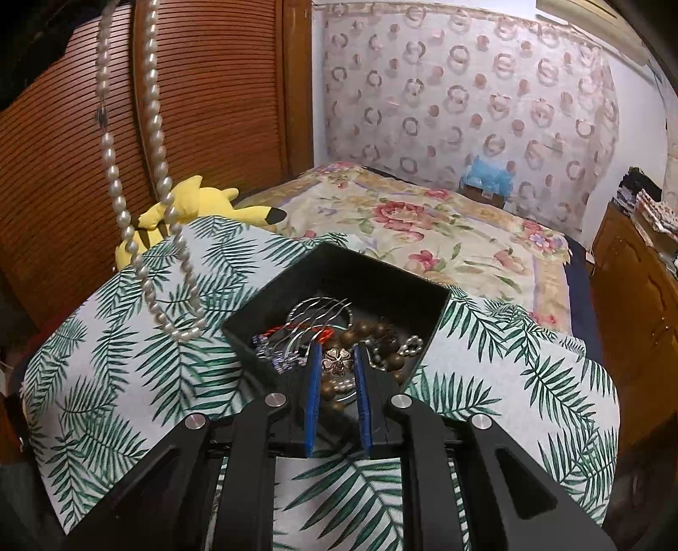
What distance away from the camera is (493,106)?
122.1 centimetres

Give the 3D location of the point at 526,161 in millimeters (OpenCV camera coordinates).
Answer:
(1310, -861, 1307)

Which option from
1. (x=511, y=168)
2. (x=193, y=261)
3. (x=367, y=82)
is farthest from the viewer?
(x=367, y=82)

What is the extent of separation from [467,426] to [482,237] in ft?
3.36

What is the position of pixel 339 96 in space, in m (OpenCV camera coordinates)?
(0.017, -1.566, 1.744)

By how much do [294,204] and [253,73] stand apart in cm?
67.4

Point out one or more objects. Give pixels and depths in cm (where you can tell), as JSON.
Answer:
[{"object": "wooden slatted door", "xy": [191, 106], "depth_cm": 69.5}, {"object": "black box", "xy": [339, 271], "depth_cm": 24.7}, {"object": "leaf-print cloth", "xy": [127, 382], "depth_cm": 18.6}, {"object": "small bronze flower brooch", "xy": [336, 360]}, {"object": "floral bed", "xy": [424, 221], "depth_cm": 99.0}]

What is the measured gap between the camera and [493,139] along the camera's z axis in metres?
1.37

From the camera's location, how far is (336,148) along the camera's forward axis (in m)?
2.09

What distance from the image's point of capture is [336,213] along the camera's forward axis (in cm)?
102.4

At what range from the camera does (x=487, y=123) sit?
1330 mm

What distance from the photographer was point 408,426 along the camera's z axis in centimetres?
6.8

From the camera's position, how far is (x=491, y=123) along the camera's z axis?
131.1cm

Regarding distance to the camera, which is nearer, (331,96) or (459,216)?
(459,216)

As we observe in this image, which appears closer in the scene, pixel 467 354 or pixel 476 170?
pixel 467 354

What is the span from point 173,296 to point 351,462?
269 millimetres

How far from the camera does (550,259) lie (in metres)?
0.81

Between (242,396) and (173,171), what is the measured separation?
94.7 cm
